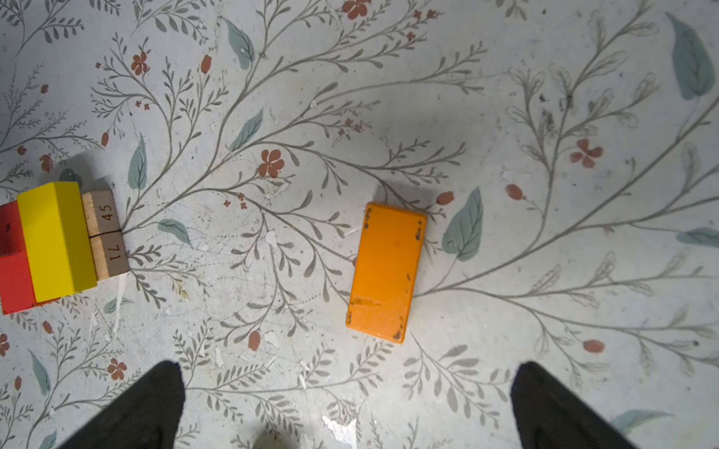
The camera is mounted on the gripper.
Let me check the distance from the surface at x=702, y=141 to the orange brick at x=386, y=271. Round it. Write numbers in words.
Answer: Fourteen centimetres
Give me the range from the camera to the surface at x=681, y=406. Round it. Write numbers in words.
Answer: Fifteen centimetres
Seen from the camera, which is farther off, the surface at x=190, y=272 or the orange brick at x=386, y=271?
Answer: The surface at x=190, y=272
